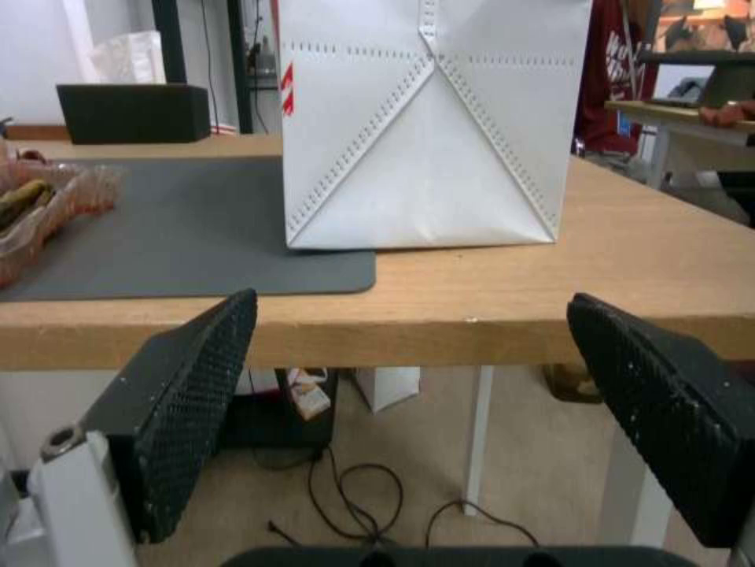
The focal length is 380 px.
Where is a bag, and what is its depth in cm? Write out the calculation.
Pixel: (429, 109)
Opposite edges: (283, 124), (572, 124)
Size in pixels = 572 − 283 = 289 px
Actual size ≈ 19.4 cm
Distance from the camera = focal length × actual size ÷ size in pixels = 380 × 19.4 ÷ 289 = 25.5 cm
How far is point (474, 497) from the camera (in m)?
1.020
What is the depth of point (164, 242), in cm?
27.0
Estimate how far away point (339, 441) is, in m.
1.231
